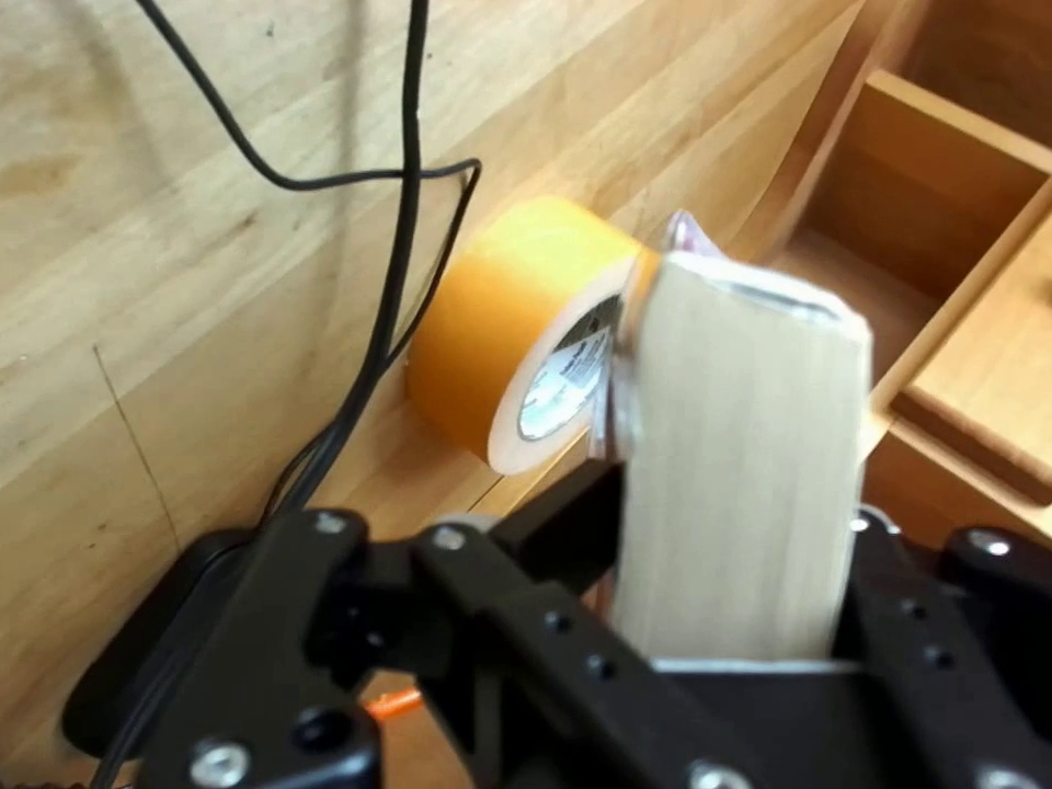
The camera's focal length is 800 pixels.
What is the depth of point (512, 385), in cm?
31.4
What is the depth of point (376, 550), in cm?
12.6
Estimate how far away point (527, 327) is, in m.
0.305
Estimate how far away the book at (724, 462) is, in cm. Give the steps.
Real size ≈ 3.8 cm
Endpoints: (626, 451), (859, 477)
Size in pixels = √((859 - 626)² + (477 - 451)²) = 234 px
Distance = focal length · real size / size in pixels = 800 · 3.8 / 234 = 13.0 cm
